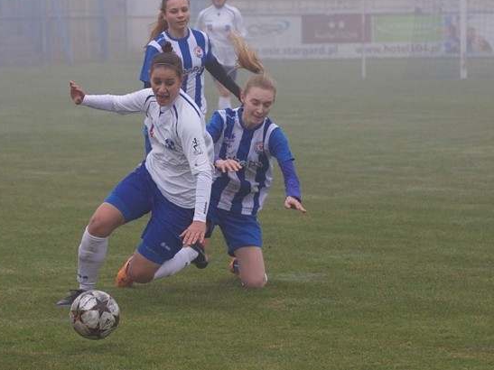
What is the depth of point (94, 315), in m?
11.133
